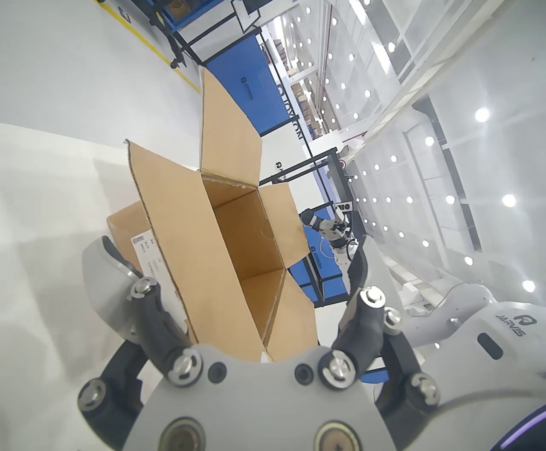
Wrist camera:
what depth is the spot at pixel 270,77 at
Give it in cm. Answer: 306 cm
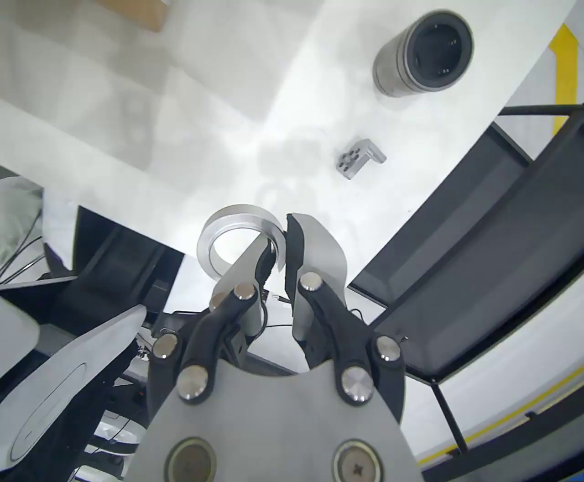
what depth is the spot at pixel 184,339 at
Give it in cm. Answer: 7 cm
